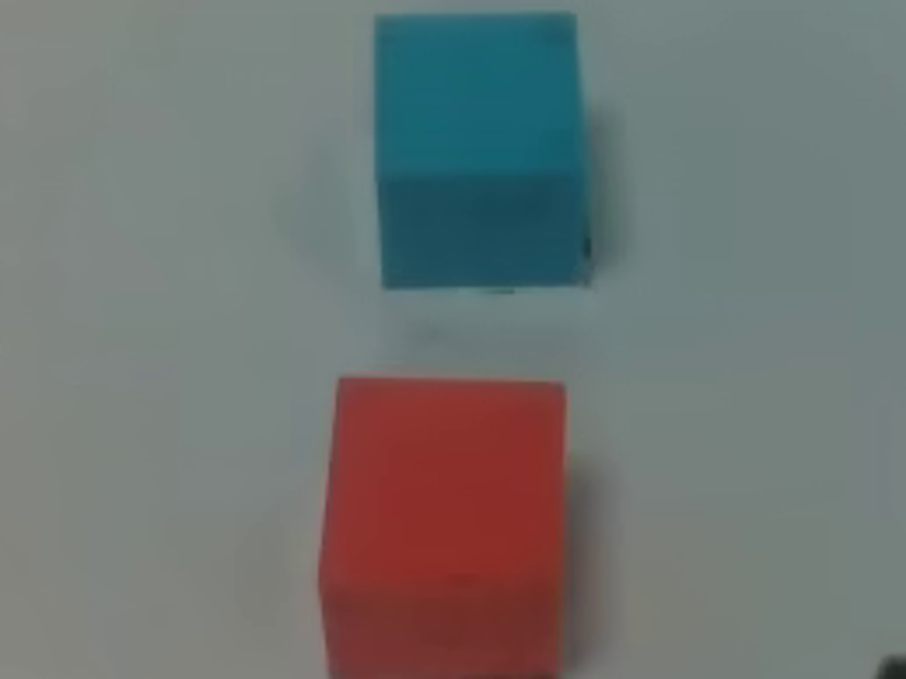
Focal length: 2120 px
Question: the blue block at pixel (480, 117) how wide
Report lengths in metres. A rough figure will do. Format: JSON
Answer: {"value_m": 0.04}

